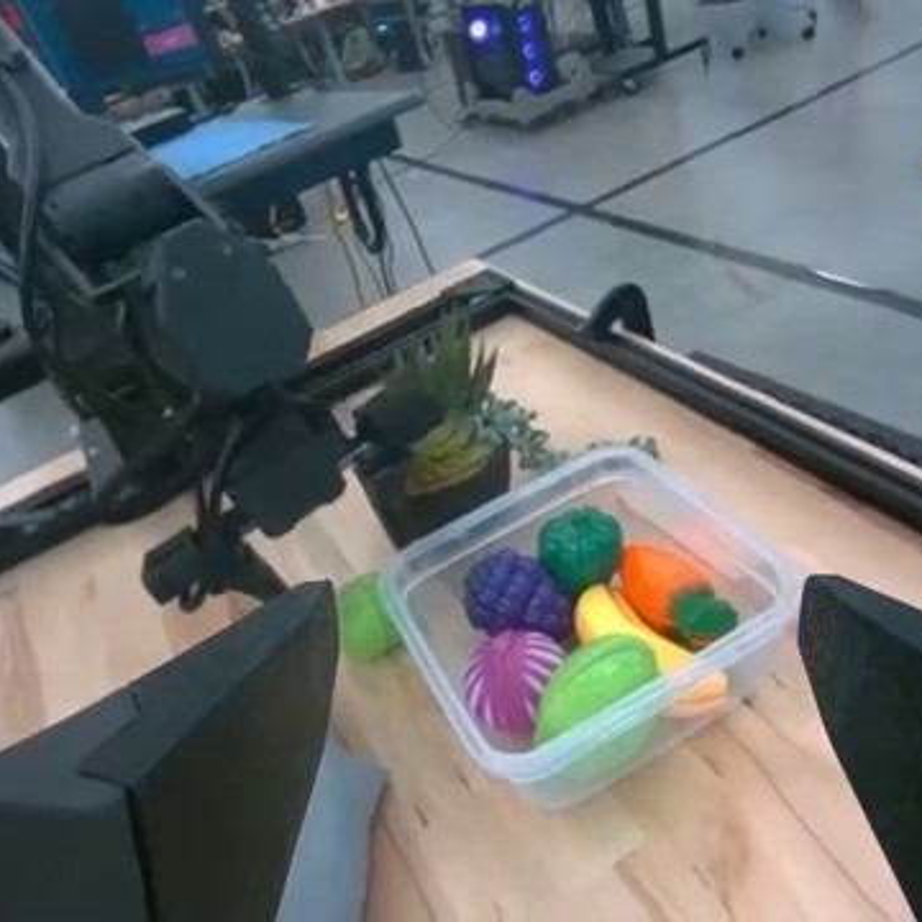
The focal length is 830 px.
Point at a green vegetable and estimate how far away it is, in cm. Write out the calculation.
Location: (582, 536)
Endpoints: (544, 565), (621, 530)
Span in the image = √((621 - 544)² + (565 - 530)²) = 85 px
Real span ≈ 4.7 cm
Depth = focal length · real span / span in the image = 830 · 4.7 / 85 = 45.9 cm
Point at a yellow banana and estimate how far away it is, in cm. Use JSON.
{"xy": [605, 615], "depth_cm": 43.1}
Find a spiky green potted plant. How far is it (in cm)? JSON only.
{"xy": [452, 475], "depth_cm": 52.5}
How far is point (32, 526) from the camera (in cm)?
70.1
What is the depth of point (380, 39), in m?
5.247
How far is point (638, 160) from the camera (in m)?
3.895
